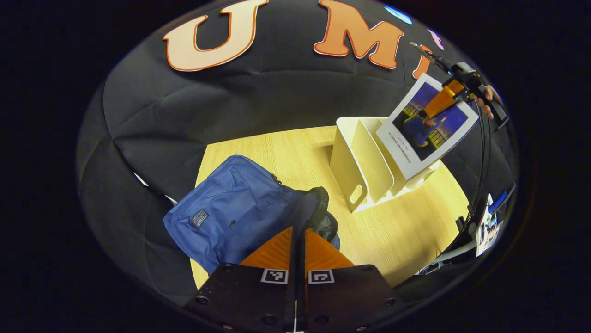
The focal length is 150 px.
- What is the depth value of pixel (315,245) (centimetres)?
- Maybe 10.5 centimetres.
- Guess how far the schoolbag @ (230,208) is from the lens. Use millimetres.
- I'd estimate 301 millimetres.
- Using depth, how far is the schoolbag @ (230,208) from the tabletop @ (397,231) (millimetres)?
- Around 464 millimetres.
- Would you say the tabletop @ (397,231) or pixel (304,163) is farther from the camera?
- Pixel (304,163) is the farther one.
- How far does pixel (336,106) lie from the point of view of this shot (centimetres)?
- The depth is 54.5 centimetres.
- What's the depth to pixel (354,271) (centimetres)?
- Looks like 6.2 centimetres.
